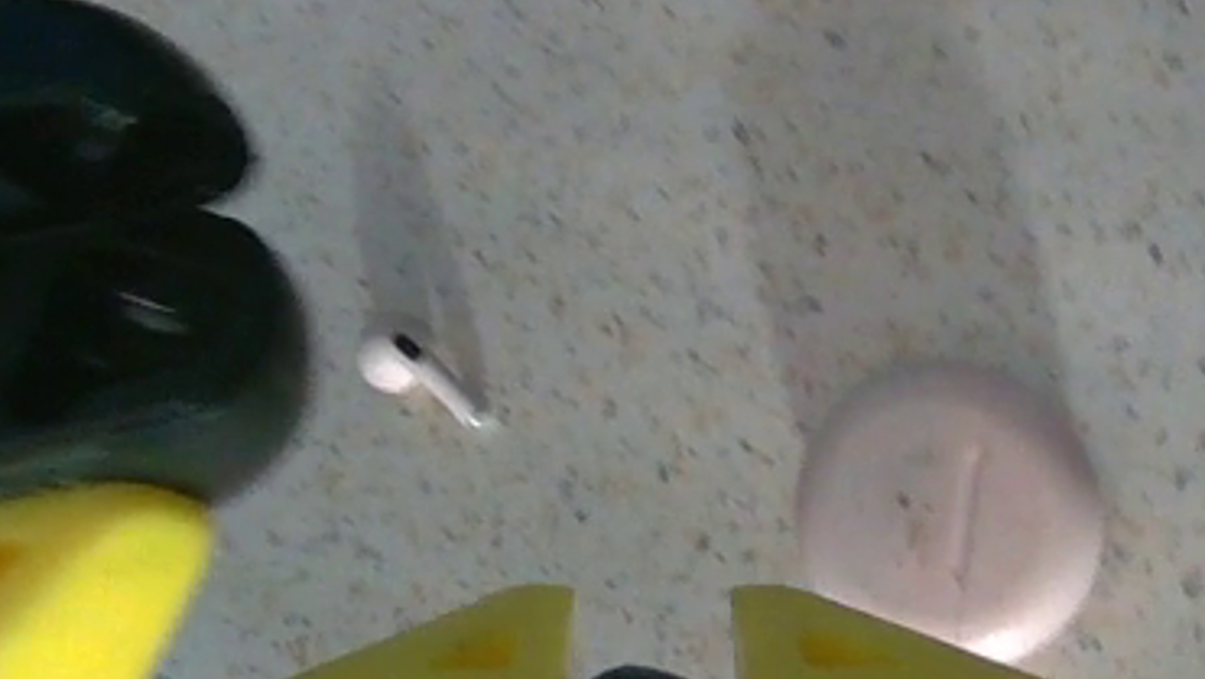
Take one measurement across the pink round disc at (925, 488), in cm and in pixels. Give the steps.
True span: about 4.8 cm
Endpoints: (811, 446), (1104, 555)
Span in pixels = sqrt((1104 - 811)^2 + (555 - 446)^2) = 313 px
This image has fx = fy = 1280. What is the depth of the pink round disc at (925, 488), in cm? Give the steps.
Distance from the camera = focal length * true span / span in pixels = 1280 * 4.8 / 313 = 19.6 cm
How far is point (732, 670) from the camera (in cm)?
22.7
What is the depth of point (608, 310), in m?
0.259
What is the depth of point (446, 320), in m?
0.275
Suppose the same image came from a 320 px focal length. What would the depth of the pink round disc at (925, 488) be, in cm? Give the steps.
Distance from the camera = focal length * true span / span in pixels = 320 * 4.8 / 313 = 4.9 cm
